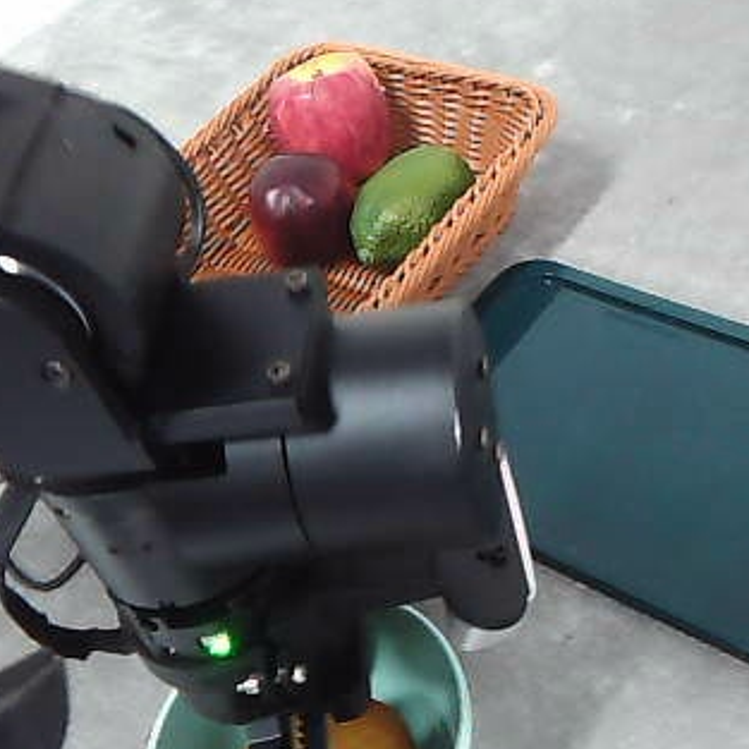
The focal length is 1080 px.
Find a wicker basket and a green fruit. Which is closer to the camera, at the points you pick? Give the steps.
Wicker basket: at (467, 118), depth ≈ 62.0 cm
Green fruit: at (408, 204), depth ≈ 55.9 cm
Depths: 55.9 < 62.0
Closer: green fruit
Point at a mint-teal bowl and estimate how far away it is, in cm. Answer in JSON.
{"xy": [439, 690], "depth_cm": 40.5}
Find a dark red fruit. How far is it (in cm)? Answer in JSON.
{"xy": [302, 209], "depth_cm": 57.3}
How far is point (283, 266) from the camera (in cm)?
60.6
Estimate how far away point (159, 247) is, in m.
0.226
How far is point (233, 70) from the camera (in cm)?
78.5
